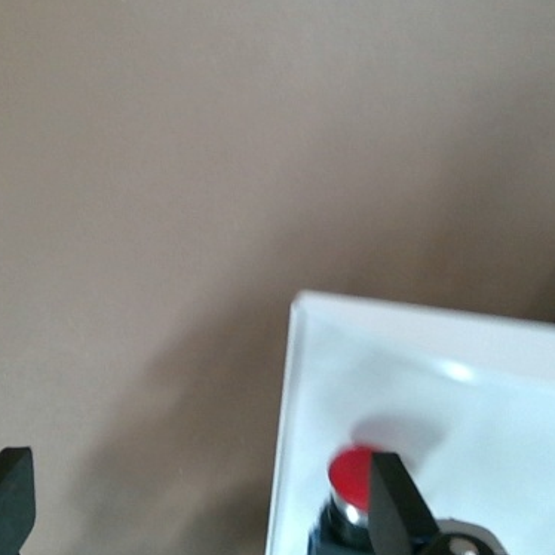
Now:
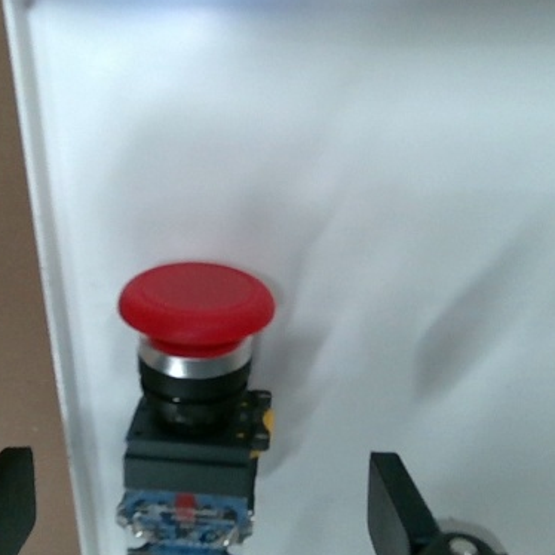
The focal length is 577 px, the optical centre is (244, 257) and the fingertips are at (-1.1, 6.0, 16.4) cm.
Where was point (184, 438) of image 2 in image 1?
[347, 546]
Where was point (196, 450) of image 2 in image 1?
out of view
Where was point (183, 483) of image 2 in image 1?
out of view
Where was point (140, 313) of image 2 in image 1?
[336, 477]
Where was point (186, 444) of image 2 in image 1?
[348, 550]
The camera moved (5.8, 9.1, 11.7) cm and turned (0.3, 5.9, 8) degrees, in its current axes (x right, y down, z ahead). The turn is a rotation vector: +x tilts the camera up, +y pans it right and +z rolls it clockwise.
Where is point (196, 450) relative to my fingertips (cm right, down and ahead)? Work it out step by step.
Same point in image 1: out of view, so can't triangulate
Depth by eye ≈ 18.9 cm
Right of the camera = (x - centre x) · depth / focal length = (196 - 244) · 18.9 / 577 = -1.6 cm
Down from the camera = (y - centre y) · depth / focal length = (450 - 257) · 18.9 / 577 = 6.3 cm
Offset = (right, down, depth) - fingertips = (-1.6, 6.3, 18.9) - (-1.1, 6.0, 16.4) = (-0.5, 0.3, 2.5) cm
Would the fingertips close on that exact spot? no
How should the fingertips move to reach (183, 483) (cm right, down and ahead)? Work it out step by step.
Same point in image 1: out of view, so can't triangulate
Depth by eye ≈ 19.0 cm
Right of the camera = (x - centre x) · depth / focal length = (183 - 244) · 19.0 / 577 = -2.0 cm
Down from the camera = (y - centre y) · depth / focal length = (483 - 257) · 19.0 / 577 = 7.4 cm
Offset = (right, down, depth) - fingertips = (-2.0, 7.4, 19.0) - (-1.1, 6.0, 16.4) = (-0.9, 1.4, 2.6) cm
Would the fingertips close on that exact spot? no
